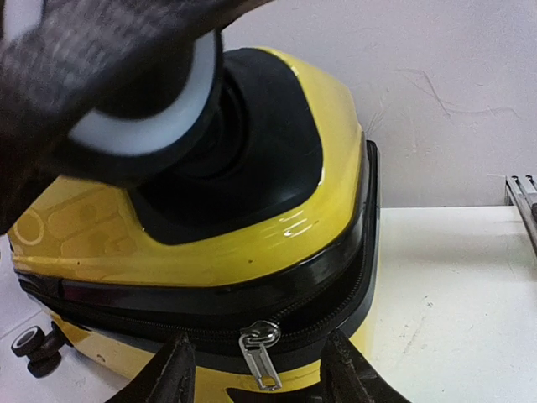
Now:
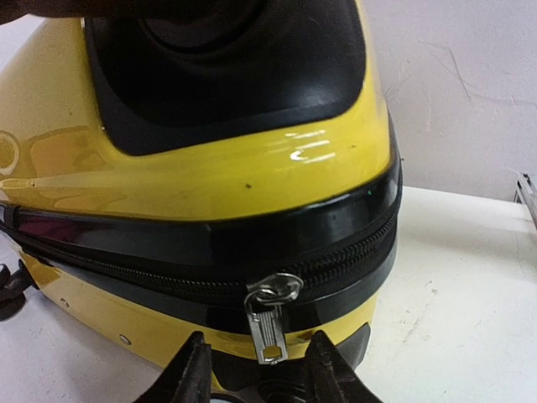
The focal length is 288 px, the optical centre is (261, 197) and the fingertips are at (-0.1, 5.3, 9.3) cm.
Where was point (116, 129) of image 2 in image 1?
[152, 229]
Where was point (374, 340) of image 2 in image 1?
[378, 354]
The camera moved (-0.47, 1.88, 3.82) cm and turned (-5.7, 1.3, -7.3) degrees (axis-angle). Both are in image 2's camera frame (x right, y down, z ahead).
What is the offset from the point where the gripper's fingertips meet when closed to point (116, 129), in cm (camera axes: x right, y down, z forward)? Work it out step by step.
In image 1: (152, 229)
Lens distortion: too large to triangulate
Estimated depth ~ 7.9 cm
Right of the camera ~ -4.5 cm
Down from the camera ~ -2.1 cm
Offset = (right, down, depth) - fingertips = (-4.5, -2.1, 7.9) - (-0.1, 5.3, 9.3) = (-4.4, -7.4, -1.4) cm
Between the fingers? no
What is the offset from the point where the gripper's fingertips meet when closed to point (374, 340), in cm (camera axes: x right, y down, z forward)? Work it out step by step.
In image 1: (378, 354)
Lens distortion: large, but it has little effect on this depth
With the camera's turn undone = (378, 354) rotated by (5.7, -1.3, 7.3) degrees = (347, 330)
Parallax in x = 347 - 374 = -27 px
Pixels from centre = 347 - 261 = 86 px
Depth = (focal length * move right - pixels from centre * move ahead) / parallax = (288 * (-0.47) - 86 * 3.82) / (-27) = (-135.36 - 328.52) / (-27) = -463.88 / (-27) = 17.2 cm
Right of the camera ~ 7.8 cm
Down from the camera ~ 9.9 cm
Offset = (right, down, depth) - fingertips = (7.8, 9.9, 17.2) - (-0.1, 5.3, 9.3) = (7.9, 4.6, 7.9) cm
Between the fingers? no
